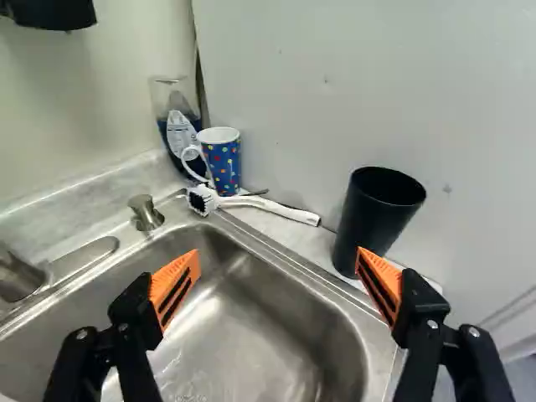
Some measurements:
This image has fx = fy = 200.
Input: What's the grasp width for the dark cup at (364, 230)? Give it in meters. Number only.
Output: 0.081
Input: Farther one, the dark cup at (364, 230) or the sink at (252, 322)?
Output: sink
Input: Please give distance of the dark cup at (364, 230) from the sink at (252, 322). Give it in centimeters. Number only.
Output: 34.8
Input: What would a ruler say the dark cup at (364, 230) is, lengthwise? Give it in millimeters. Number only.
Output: 173
